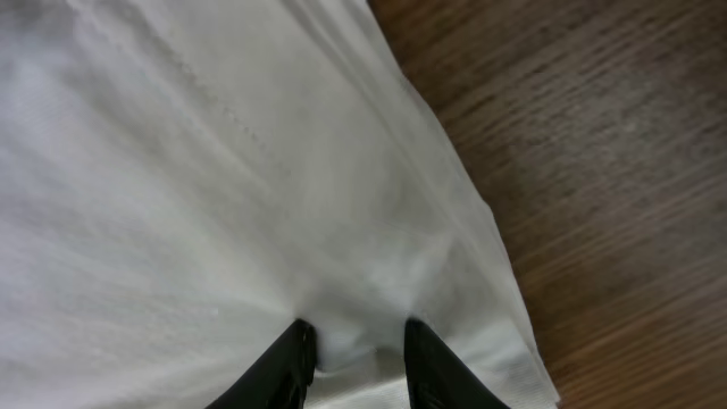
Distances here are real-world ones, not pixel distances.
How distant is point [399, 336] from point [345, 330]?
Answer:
1.5 centimeters
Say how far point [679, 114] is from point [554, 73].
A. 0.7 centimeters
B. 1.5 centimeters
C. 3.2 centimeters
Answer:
C. 3.2 centimeters
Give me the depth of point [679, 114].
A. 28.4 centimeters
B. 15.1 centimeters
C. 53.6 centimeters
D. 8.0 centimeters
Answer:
D. 8.0 centimeters
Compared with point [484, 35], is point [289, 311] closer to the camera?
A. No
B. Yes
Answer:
A. No
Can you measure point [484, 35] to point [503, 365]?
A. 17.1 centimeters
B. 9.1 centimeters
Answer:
B. 9.1 centimeters
